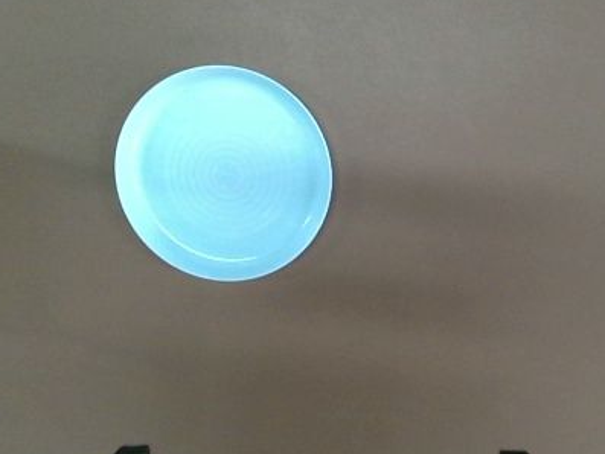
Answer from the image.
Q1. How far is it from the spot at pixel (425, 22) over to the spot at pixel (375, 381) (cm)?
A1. 33.0

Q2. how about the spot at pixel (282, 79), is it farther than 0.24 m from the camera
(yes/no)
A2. yes

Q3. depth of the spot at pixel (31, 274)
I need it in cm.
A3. 57.2

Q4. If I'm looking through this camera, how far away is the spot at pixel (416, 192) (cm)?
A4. 51.9

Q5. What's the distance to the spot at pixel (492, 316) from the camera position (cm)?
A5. 53.6

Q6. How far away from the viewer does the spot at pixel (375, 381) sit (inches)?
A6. 22.1

